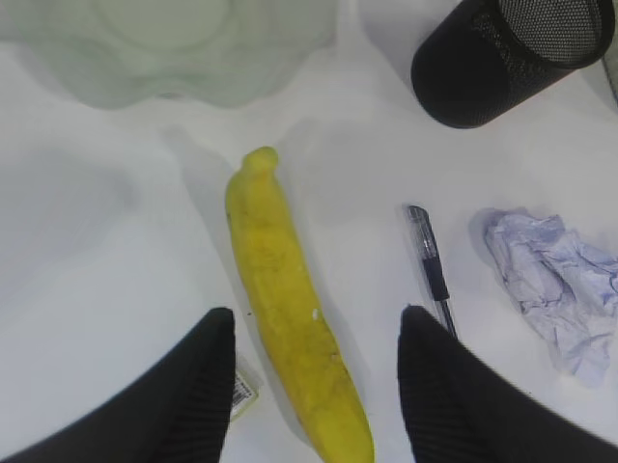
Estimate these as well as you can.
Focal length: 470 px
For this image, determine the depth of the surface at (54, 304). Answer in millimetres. 273 millimetres.
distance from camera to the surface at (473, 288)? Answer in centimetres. 33.8 centimetres.
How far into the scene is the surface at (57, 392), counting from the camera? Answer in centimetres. 26.6 centimetres.
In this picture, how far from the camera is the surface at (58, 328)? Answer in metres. 0.272 metres.
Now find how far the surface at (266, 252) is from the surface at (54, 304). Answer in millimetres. 125 millimetres.
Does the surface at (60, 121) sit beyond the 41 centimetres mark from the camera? No.
